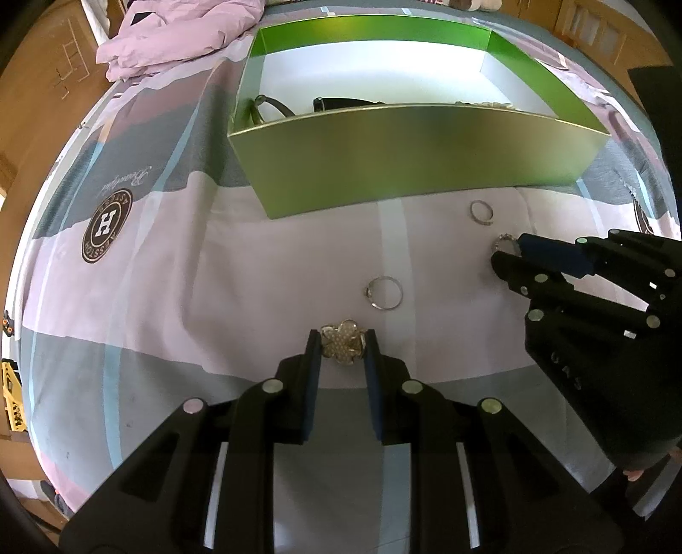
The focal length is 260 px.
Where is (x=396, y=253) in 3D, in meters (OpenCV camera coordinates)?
(0.032, -0.010, 0.149)

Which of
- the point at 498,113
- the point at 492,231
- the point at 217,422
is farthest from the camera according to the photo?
the point at 492,231

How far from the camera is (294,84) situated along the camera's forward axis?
0.737 ft

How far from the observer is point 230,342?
0.132 metres

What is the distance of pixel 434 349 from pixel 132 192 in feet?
0.927

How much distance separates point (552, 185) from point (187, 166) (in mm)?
318

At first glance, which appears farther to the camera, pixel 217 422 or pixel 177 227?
pixel 177 227

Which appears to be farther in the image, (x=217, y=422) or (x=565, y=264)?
(x=565, y=264)

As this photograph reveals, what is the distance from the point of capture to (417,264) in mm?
146

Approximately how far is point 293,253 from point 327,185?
4.4 centimetres

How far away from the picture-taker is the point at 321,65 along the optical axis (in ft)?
0.734

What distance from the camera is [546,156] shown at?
0.426ft

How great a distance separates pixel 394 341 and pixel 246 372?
0.080 metres

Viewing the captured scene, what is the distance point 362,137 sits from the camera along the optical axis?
11.2 centimetres

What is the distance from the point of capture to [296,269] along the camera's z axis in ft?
0.485

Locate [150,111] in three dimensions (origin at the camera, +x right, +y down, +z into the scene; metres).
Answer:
(-0.274, -0.230, 0.248)

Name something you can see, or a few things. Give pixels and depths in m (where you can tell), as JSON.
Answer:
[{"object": "pink garment", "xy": [179, 38]}, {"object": "gold flower-shaped brooch", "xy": [343, 347], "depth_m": 0.121}]

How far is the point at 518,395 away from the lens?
4.43 inches
